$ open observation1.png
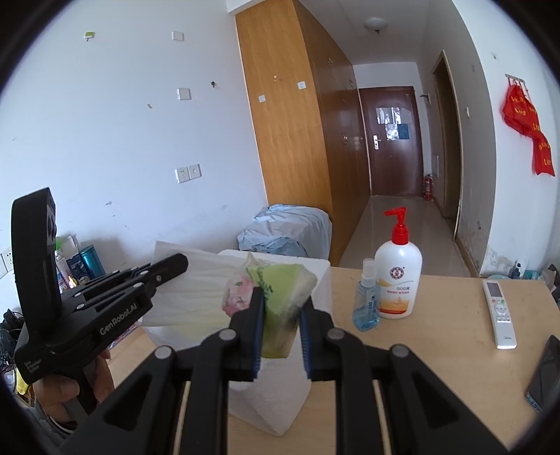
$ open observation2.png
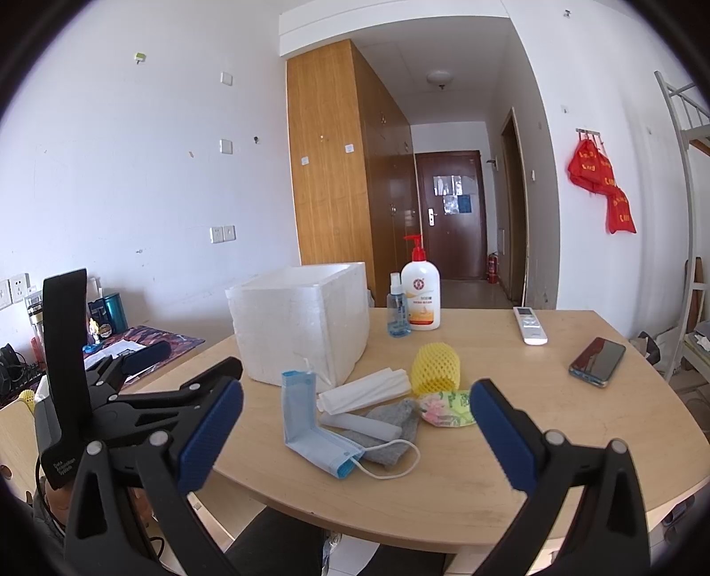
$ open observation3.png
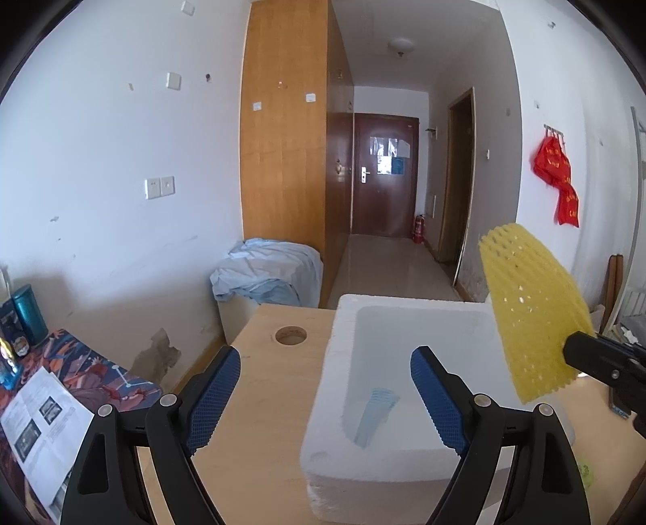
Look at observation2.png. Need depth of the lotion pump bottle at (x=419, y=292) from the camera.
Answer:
21.3 inches
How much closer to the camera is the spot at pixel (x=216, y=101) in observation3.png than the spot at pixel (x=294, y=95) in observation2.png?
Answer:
24.1 inches
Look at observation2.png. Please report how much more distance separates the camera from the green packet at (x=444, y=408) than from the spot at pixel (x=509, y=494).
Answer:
4.8 inches
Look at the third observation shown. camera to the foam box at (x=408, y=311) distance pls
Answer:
8.9 inches
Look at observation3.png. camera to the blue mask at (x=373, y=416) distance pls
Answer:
8.2 inches
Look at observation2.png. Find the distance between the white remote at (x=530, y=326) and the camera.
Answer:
18.3 inches
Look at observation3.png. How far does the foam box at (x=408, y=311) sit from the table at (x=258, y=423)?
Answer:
9.0 inches
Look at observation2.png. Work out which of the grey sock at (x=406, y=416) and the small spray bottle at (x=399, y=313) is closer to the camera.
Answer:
the grey sock
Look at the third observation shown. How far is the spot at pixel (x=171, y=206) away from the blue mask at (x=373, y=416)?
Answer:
45.2 inches
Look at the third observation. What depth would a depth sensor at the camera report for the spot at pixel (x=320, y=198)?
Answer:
59.9 inches
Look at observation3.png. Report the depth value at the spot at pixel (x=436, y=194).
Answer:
118.1 inches
